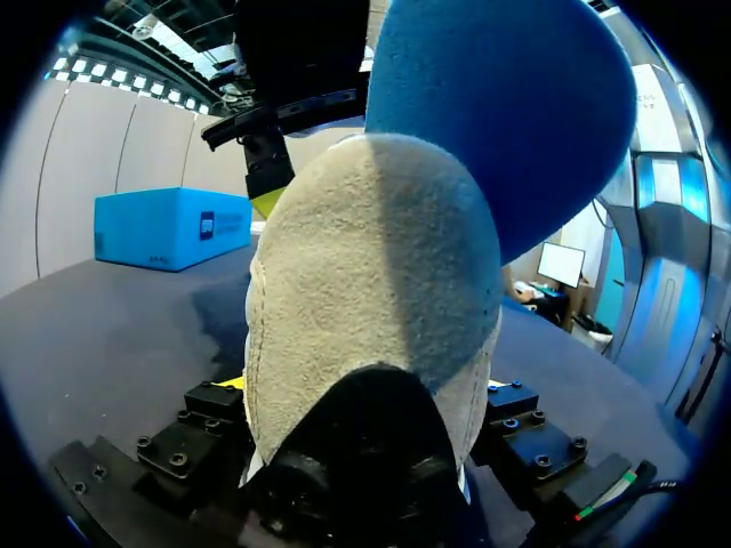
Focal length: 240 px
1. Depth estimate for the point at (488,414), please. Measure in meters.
0.07m
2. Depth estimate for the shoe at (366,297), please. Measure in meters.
0.06m
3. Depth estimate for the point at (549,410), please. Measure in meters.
0.12m
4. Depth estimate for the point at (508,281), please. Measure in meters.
1.67m
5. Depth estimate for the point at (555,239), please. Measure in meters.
2.20m
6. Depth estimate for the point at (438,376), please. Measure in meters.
0.06m
